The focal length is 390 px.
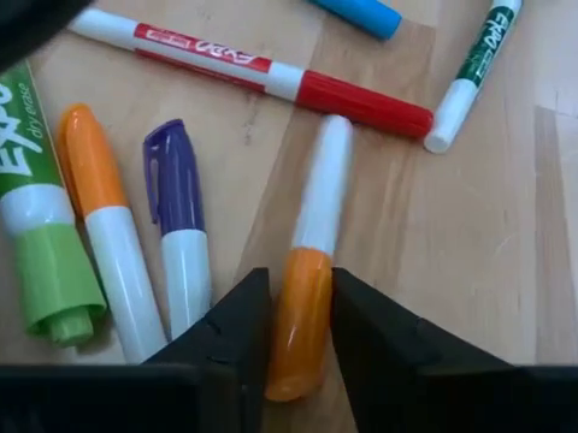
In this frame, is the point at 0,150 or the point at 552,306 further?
the point at 552,306

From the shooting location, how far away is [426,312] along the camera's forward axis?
4.55 inches

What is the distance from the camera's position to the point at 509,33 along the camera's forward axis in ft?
0.572

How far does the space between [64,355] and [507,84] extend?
0.592 feet

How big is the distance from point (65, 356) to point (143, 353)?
22 mm

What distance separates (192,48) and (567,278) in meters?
0.144

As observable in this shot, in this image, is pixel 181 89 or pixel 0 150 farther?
pixel 181 89

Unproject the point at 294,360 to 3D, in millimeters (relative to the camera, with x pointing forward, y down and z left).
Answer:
(91, 34, -1)

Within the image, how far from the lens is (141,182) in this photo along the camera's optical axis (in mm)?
116

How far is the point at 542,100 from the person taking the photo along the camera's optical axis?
0.160 meters

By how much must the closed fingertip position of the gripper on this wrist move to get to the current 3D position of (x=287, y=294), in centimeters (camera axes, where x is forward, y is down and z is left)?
(-1.1, -0.1, 0.4)

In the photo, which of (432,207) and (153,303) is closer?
(153,303)

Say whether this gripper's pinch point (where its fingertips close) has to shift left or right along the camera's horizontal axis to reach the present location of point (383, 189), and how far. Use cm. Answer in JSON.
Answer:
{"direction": "right", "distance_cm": 2.8}

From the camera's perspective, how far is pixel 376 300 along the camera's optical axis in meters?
0.085

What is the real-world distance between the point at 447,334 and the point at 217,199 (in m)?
0.074

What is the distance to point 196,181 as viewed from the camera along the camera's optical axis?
11.2 centimetres

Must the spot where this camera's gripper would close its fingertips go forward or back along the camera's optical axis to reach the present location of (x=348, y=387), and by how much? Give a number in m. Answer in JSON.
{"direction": "back", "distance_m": 0.021}

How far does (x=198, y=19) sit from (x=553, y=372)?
0.154 metres

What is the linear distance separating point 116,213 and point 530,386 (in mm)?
94

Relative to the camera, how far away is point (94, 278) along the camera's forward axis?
0.094 meters

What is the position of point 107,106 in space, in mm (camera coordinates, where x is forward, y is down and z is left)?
(125, -36, 60)

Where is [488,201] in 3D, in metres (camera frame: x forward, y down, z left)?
(0.136, -0.005, -0.067)

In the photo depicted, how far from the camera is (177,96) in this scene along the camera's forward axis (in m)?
0.131

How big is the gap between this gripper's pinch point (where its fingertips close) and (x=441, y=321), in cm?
4.2

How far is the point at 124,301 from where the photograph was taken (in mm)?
92
